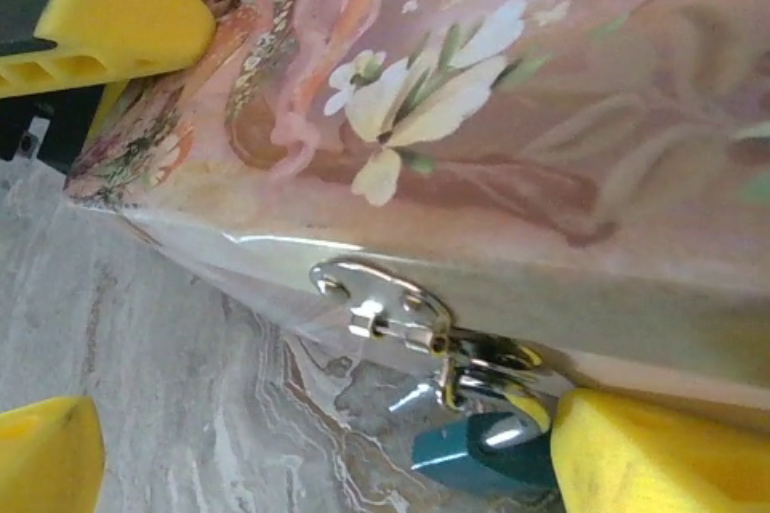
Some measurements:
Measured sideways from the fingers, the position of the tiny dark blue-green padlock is 1.1 inches to the right.
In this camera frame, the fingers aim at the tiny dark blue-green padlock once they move down.
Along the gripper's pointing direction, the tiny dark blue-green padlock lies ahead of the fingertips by 0.4 inches.
